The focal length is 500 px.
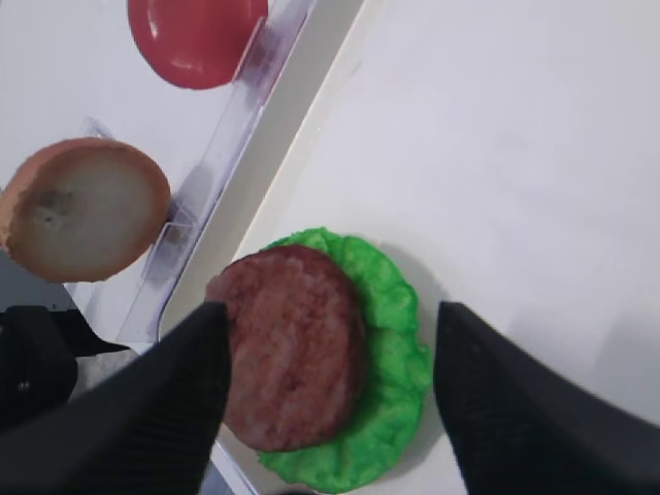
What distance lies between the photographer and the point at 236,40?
0.279 meters

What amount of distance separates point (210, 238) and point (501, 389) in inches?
9.24

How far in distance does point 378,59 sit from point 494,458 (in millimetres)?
216

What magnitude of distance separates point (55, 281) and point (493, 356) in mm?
290

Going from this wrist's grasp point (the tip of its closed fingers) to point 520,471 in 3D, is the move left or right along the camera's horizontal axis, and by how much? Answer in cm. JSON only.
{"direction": "right", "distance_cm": 2.8}

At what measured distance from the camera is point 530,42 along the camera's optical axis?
0.215 m

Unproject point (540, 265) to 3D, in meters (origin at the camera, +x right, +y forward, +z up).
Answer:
(0.084, 0.205, -0.014)

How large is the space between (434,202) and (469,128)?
0.120ft

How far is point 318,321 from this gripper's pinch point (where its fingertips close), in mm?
87

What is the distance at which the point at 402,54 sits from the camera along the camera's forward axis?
25.2cm

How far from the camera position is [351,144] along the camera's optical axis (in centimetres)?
26.5

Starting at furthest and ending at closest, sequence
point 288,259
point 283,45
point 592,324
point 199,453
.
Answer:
1. point 283,45
2. point 288,259
3. point 592,324
4. point 199,453

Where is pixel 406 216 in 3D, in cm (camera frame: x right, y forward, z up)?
(3.6, 24.2, 0.8)

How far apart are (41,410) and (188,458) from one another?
0.400 m

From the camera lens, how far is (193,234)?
32.7 centimetres

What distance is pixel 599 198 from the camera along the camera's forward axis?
19.5 cm

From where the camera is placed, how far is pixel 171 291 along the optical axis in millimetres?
300

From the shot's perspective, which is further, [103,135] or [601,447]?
[103,135]

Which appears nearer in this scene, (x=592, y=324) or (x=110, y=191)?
(x=592, y=324)

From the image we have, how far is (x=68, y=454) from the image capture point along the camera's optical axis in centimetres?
6.0

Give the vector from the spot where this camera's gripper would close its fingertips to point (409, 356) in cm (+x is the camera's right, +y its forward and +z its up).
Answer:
(3.2, 8.7, -2.7)

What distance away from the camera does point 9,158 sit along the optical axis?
506 mm

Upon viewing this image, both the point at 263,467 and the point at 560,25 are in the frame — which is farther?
the point at 263,467

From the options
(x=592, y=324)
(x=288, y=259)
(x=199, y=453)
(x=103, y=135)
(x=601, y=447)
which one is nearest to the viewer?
(x=601, y=447)

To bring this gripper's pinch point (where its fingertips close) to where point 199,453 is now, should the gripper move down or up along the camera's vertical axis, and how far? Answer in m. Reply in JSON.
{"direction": "down", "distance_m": 0.018}

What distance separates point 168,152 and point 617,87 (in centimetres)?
28.0

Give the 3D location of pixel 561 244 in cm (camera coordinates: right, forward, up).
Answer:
(9.1, 20.1, -0.5)
